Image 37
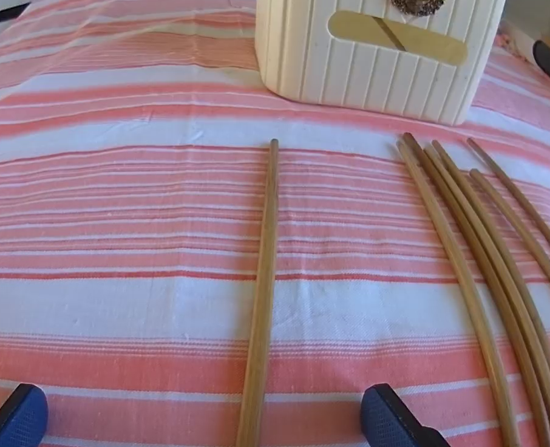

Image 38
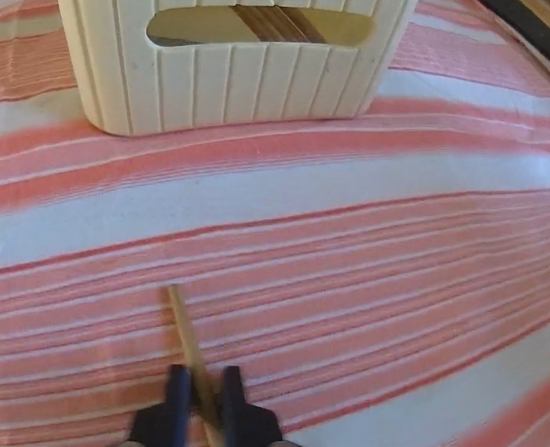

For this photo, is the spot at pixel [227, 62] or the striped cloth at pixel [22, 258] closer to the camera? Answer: The striped cloth at pixel [22, 258]
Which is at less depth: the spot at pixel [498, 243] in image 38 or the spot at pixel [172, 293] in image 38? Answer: The spot at pixel [172, 293] in image 38
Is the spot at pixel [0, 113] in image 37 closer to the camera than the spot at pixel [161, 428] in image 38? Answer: No
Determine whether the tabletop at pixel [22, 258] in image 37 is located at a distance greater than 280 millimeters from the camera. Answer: No
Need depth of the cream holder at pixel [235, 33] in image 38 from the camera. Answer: 136 millimeters
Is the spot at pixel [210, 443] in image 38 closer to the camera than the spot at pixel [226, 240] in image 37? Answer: Yes
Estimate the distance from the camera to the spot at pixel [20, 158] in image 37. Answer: 172 millimeters
